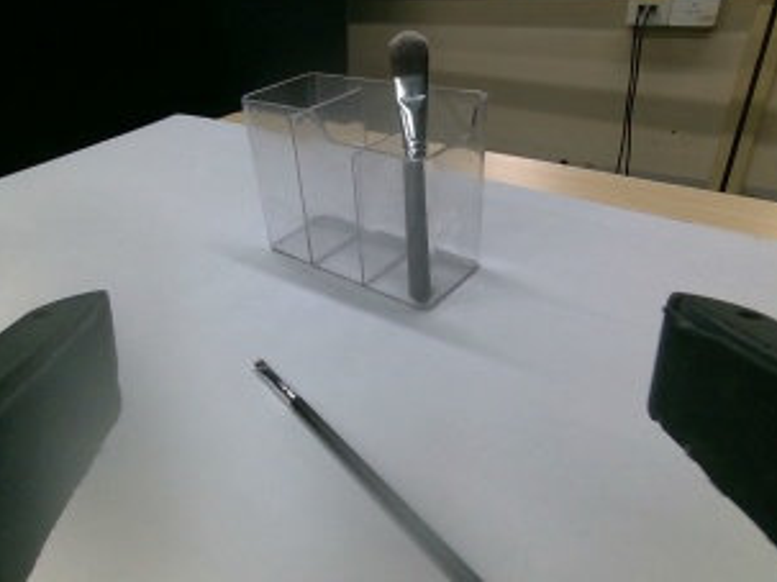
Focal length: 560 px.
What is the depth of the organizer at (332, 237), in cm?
32.8
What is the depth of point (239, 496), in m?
0.21
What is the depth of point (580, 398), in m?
0.23
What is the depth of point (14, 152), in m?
0.83
